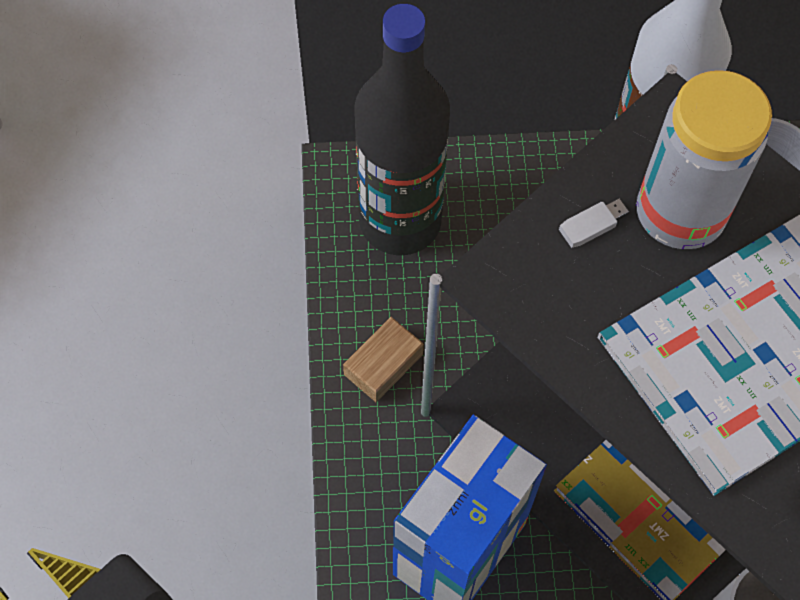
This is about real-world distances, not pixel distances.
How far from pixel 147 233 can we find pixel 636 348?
46.34 inches

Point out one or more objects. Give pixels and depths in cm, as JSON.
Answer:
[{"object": "block", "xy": [383, 359], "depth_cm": 113.5}, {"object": "jar", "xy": [703, 158], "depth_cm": 80.7}]

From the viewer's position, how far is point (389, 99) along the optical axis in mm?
1009

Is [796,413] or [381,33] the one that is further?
[381,33]

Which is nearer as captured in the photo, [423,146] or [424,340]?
[423,146]

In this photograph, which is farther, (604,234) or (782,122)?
(782,122)

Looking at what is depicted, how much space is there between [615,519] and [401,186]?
324 millimetres

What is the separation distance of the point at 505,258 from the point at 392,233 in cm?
27.5

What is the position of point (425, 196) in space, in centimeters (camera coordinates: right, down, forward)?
(2.1, -8.7, 111.8)

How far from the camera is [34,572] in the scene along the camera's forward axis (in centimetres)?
171.5

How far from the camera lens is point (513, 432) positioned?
3.711 ft

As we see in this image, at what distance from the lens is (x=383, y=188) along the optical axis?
110.0 cm

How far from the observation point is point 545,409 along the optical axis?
1.140m

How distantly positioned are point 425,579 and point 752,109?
0.440 metres

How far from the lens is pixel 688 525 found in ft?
3.555

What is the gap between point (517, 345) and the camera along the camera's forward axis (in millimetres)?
881

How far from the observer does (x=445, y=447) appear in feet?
3.714

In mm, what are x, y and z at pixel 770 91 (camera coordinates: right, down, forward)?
(501, -282, 1794)
